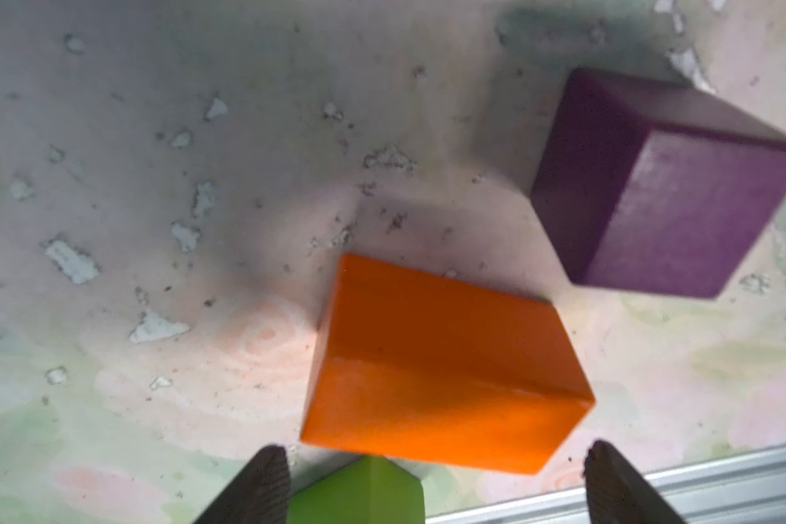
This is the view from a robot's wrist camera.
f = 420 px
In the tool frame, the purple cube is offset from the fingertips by 3.4 cm to the right, 6.1 cm up and 0.6 cm back.
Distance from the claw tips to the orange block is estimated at 2.3 cm.
